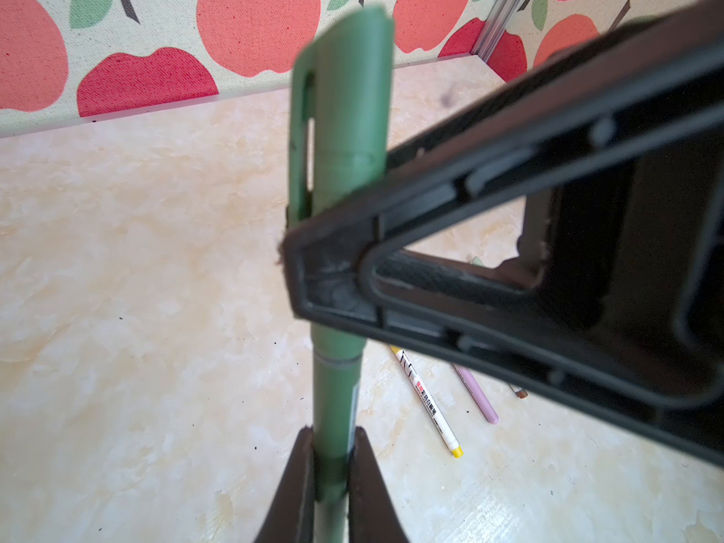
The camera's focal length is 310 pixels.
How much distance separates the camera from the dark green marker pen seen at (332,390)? 0.075 m
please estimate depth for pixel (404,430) 0.297 m
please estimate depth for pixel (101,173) 0.322 m
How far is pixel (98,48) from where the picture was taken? 0.333 m
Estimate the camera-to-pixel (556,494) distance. 0.314 m
